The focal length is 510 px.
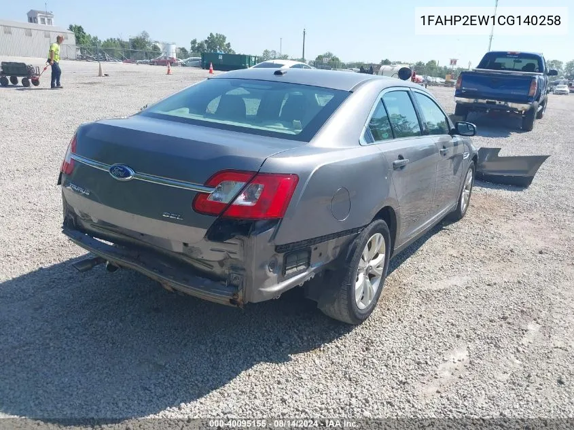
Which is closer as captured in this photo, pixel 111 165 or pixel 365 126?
pixel 111 165

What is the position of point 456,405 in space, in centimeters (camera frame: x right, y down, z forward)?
(97, 110, 292)

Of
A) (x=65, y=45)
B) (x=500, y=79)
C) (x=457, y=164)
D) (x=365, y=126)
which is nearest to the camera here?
(x=365, y=126)

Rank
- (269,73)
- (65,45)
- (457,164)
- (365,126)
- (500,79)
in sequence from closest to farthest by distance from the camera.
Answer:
1. (365,126)
2. (269,73)
3. (457,164)
4. (500,79)
5. (65,45)

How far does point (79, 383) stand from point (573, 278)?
14.4ft

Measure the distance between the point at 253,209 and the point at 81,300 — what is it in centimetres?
178

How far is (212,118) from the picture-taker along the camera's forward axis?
3625 mm

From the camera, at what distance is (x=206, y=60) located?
52.6m

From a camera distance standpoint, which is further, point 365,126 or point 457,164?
point 457,164

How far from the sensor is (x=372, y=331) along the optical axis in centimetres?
365

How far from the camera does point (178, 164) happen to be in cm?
285

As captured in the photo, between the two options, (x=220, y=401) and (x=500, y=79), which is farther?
(x=500, y=79)

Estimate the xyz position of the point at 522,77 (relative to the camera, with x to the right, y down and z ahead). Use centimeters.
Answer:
(632, -369, 1363)

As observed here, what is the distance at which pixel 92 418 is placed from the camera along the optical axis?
2.59 meters

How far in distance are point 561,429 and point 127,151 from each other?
2.91 meters

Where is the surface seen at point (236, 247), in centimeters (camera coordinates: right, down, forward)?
(-28, 18, 277)

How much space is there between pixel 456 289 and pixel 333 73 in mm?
2147

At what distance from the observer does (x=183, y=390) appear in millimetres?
2859

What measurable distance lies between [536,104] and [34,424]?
15035 millimetres

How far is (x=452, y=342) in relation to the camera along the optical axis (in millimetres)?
3582

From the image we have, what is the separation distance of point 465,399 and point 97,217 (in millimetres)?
2494

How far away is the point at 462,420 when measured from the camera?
9.20 feet

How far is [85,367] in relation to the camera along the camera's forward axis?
297 cm
